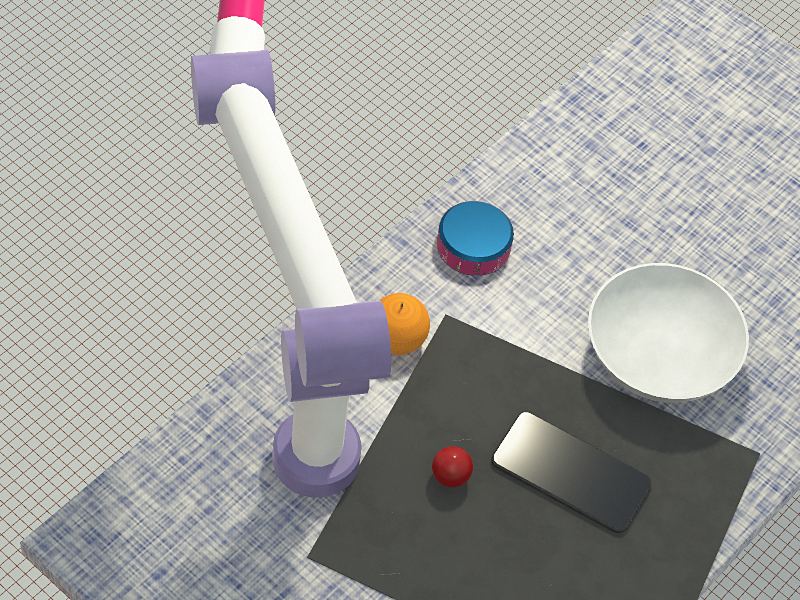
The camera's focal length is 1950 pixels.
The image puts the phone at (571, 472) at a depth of 2.06 meters.
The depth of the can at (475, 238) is 2.19 meters.
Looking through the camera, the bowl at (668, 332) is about 2.18 meters away.
